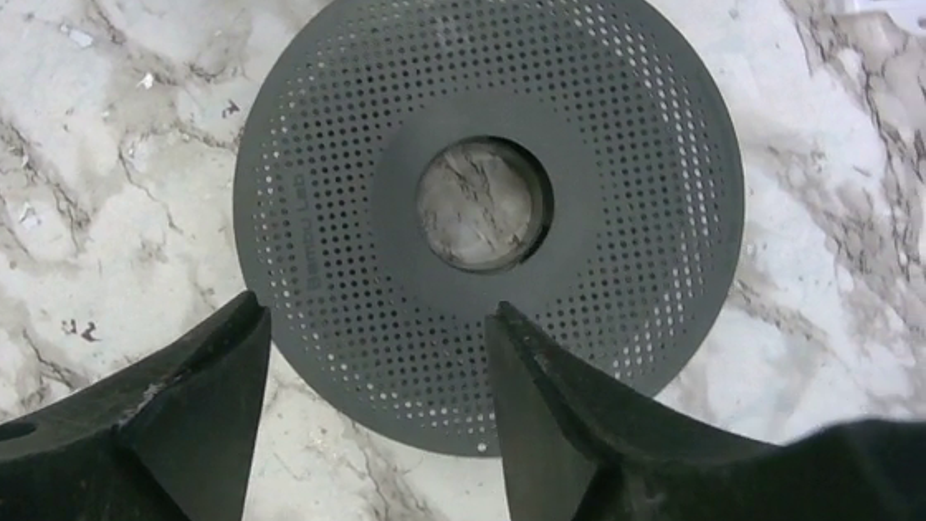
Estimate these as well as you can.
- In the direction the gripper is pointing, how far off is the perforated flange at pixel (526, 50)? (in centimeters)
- about 13.5 cm
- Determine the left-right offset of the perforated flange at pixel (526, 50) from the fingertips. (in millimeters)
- 55 mm right
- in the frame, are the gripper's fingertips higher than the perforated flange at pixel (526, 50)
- no
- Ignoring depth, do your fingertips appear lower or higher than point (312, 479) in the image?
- higher
